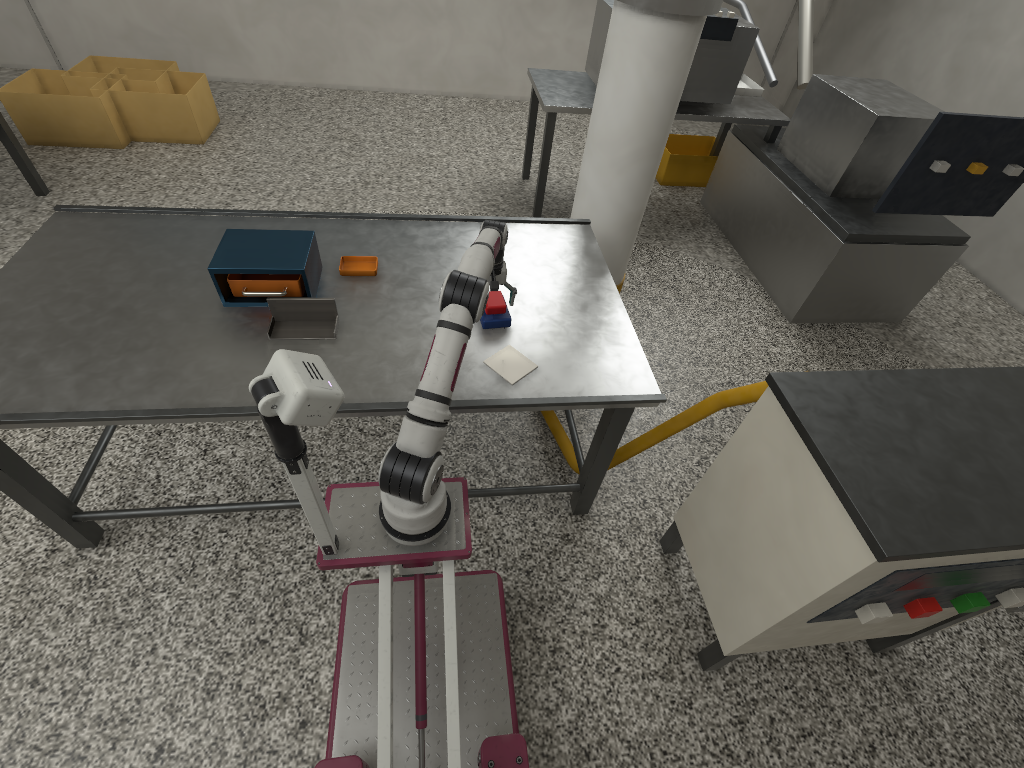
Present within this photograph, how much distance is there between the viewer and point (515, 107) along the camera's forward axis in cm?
539.6

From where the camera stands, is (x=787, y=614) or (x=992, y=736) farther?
(x=992, y=736)

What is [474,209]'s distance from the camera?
384.4cm

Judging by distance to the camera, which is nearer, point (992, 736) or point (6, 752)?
point (6, 752)

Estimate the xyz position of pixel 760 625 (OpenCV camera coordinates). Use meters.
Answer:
(0.726, 0.706, 1.439)

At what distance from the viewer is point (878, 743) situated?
1696 mm

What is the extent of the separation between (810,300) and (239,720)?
3.55m

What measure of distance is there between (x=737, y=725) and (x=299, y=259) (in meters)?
2.14

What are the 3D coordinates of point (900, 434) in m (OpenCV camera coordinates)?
(0.979, 0.127, 1.241)

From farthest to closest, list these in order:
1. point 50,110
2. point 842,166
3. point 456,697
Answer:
point 50,110
point 842,166
point 456,697

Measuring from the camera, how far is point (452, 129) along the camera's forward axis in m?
4.83

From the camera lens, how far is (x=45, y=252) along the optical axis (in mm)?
1697

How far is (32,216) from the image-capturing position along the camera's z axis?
3.23 m

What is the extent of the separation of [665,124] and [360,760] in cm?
243.9

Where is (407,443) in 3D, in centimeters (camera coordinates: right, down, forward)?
(-21.3, 12.1, 100.6)

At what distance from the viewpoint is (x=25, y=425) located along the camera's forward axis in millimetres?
1284

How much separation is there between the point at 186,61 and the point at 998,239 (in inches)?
289.42

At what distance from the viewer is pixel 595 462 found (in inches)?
73.03

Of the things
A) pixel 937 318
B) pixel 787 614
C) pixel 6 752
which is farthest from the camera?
pixel 937 318

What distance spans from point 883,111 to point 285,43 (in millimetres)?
5185

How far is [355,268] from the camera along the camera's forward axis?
1802mm

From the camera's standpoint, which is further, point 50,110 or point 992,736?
point 50,110

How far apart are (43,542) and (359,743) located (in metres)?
1.50
